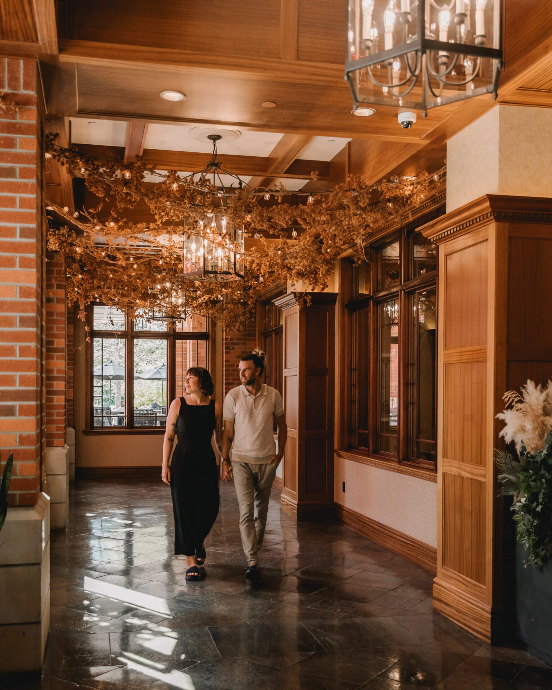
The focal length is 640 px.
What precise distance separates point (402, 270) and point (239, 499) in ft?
8.26

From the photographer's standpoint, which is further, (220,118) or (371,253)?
(371,253)

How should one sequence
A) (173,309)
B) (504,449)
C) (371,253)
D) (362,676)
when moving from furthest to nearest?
(173,309)
(371,253)
(504,449)
(362,676)

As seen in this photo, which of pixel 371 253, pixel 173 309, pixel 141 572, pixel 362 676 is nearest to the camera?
pixel 362 676

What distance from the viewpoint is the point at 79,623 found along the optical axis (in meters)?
3.69

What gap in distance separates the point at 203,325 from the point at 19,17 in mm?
8870

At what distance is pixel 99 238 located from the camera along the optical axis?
29.5 ft

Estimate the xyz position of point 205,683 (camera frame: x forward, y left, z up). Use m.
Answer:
(2.92, 0.33, -1.57)

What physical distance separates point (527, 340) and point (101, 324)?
8825mm

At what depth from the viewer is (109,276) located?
6744mm

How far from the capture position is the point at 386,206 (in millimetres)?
5192

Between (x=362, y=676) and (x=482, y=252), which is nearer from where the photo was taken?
(x=362, y=676)

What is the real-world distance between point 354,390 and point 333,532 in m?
1.56

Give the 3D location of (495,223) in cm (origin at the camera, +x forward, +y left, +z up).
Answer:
(361, -124, 68)

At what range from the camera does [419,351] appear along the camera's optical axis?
5467 mm

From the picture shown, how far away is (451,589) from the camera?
3937mm

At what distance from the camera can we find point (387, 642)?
11.4 ft

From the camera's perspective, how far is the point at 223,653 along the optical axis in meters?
3.27

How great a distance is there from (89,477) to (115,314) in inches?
112

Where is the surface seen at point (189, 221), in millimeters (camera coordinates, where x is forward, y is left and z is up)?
(4773, 645, 924)

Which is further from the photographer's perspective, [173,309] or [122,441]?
[122,441]

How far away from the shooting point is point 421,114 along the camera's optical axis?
4.17 m

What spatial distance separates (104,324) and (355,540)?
270 inches
